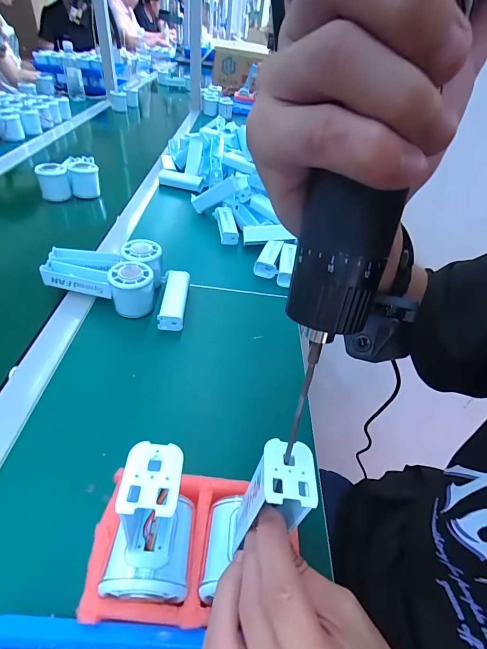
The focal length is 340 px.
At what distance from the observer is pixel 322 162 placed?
10.0 centimetres

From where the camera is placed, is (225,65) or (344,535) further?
(225,65)

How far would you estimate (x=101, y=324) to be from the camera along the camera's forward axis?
472 mm

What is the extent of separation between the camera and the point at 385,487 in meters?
0.400

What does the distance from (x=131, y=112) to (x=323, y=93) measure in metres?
1.786

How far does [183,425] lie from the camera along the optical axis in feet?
1.473

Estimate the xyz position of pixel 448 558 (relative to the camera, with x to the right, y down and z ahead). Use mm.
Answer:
(152, 173, 249)

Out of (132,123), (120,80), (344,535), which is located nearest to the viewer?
(344,535)

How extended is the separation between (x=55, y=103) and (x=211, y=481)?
1.329m

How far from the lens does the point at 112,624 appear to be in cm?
21.6

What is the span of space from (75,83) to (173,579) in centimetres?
181.8

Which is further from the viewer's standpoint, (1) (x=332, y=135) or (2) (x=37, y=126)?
(2) (x=37, y=126)

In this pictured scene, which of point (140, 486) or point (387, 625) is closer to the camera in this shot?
point (140, 486)

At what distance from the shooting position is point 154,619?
0.217m

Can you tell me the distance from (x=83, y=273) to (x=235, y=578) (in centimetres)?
41.4

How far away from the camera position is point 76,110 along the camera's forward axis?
57.71 inches

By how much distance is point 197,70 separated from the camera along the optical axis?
178.1 centimetres

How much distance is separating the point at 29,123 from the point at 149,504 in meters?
1.235

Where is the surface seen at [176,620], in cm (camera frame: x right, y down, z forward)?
(-4.3, 19.0, 21.5)

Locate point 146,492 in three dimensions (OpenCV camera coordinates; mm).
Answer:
(-44, 76, 151)

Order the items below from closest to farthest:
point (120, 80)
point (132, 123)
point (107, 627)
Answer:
point (107, 627)
point (132, 123)
point (120, 80)

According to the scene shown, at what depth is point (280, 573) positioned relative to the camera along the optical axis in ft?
0.479

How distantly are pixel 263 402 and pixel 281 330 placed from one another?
4.02 inches
